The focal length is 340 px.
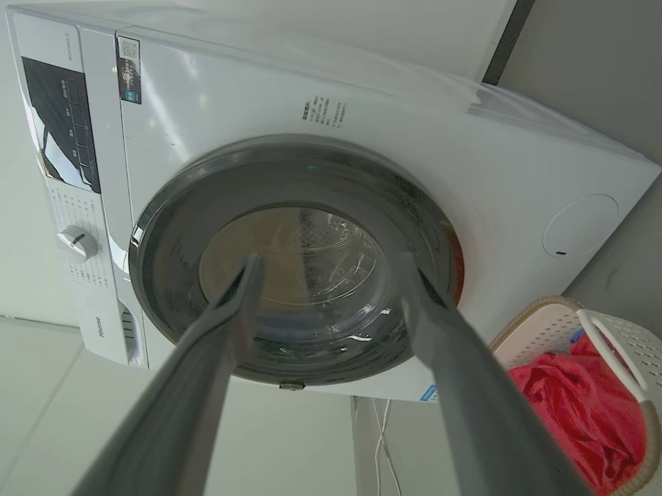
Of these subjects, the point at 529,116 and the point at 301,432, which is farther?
the point at 301,432

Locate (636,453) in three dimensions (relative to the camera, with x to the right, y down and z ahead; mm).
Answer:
(348, 235, 376)

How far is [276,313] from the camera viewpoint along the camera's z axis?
637mm

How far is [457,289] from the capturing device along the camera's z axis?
1.636ft

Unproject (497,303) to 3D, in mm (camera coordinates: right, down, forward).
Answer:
(285, 95, 590)

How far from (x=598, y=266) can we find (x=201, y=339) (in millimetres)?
675

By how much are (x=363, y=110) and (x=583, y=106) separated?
52.0 cm

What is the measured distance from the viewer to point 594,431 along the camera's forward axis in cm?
41.8

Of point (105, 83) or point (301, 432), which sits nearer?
point (105, 83)

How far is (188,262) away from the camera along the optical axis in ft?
1.599

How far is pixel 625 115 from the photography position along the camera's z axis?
549 millimetres

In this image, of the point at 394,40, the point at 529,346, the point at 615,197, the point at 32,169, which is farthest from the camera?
the point at 32,169

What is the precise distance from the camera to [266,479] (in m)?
1.194

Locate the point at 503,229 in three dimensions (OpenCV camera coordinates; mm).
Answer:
(248, -28, 495)

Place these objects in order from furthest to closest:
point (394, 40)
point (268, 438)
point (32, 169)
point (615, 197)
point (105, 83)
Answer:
point (268, 438)
point (32, 169)
point (394, 40)
point (615, 197)
point (105, 83)

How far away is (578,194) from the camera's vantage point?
1.539ft

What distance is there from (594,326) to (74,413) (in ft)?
5.124

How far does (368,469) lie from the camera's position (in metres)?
1.312

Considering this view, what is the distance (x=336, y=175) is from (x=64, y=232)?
1.326 ft

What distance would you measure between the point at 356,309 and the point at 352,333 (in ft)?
0.147

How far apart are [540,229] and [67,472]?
148.6cm

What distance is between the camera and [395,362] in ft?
2.056

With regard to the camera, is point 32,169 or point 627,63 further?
point 32,169
